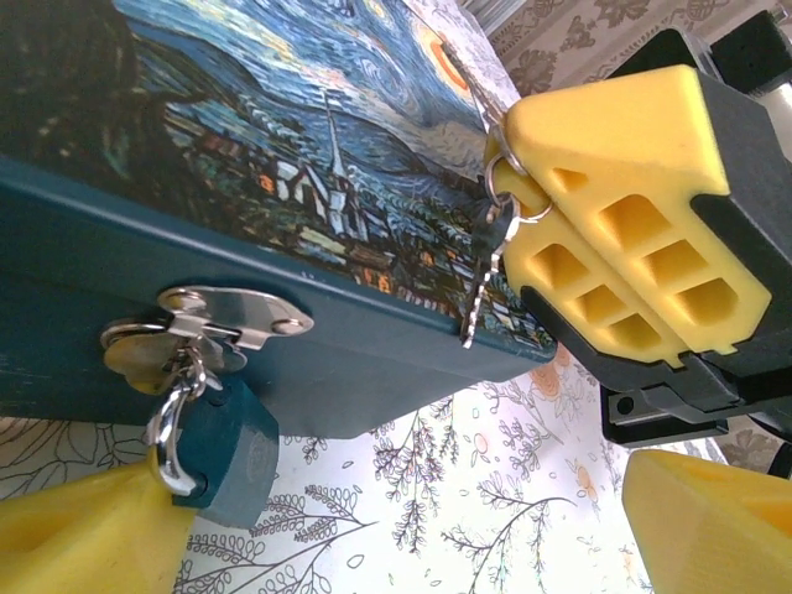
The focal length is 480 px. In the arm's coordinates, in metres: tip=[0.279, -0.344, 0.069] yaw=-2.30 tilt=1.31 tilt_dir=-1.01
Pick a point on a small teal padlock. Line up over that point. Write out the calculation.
Small teal padlock: pixel (233, 456)
Spot straight below the gripper: (260, 532)
Error right in the picture ≈ -0.029 m
Error up in the picture ≈ 0.000 m
Picture right, in the arm's axes = (cos(yaw), sin(yaw)) = (cos(-2.30), sin(-2.30)) = (-0.666, -0.746)
Picture up, in the arm's axes = (-sin(yaw), cos(yaw)) = (0.746, -0.666)
Move = error right × picture right + error up × picture up = -0.029 × (-0.666, -0.746) + 0.000 × (0.746, -0.666) = (0.019, 0.022) m
Goal = tip + move = (0.279, -0.344) + (0.019, 0.022) = (0.298, -0.322) m
Distance to move = √(0.019² + 0.022²) = 0.029 m
Lined up already (within 0.02 m)? 0.029 ≥ 0.02, so no
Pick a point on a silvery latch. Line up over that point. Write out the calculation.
Silvery latch: pixel (223, 317)
Spot straight below the gripper: (260, 532)
Error right in the picture ≈ -0.046 m
Error up in the picture ≈ 0.007 m
Picture right, in the arm's axes = (cos(yaw), sin(yaw)) = (cos(-2.30), sin(-2.30)) = (-0.666, -0.746)
Picture up, in the arm's axes = (-sin(yaw), cos(yaw)) = (0.746, -0.666)
Move = error right × picture right + error up × picture up = -0.046 × (-0.666, -0.746) + 0.007 × (0.746, -0.666) = (0.036, 0.030) m
Goal = tip + move = (0.279, -0.344) + (0.036, 0.030) = (0.315, -0.314) m
Distance to move = √(0.036² + 0.030²) = 0.047 m
Lined up already (within 0.02 m)? 0.047 ≥ 0.02, so no
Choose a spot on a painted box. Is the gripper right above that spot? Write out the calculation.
Painted box: pixel (309, 136)
Spot straight below the gripper: (260, 532)
Error right in the picture ≈ -0.047 m (measured parallel to the ground, though from here the point appears right of the landing spot)
Error up in the picture ≈ 0.039 m
Picture right, in the arm's axes = (cos(yaw), sin(yaw)) = (cos(-2.30), sin(-2.30)) = (-0.666, -0.746)
Picture up, in the arm's axes = (-sin(yaw), cos(yaw)) = (0.746, -0.666)
Move = error right × picture right + error up × picture up = -0.047 × (-0.666, -0.746) + 0.039 × (0.746, -0.666) = (0.060, 0.009) m
Goal = tip + move = (0.279, -0.344) + (0.060, 0.009) = (0.339, -0.335) m
Distance to move = √(0.060² + 0.009²) = 0.061 m
Lined up (within 0.02 m)? 0.061 ≥ 0.02, so no
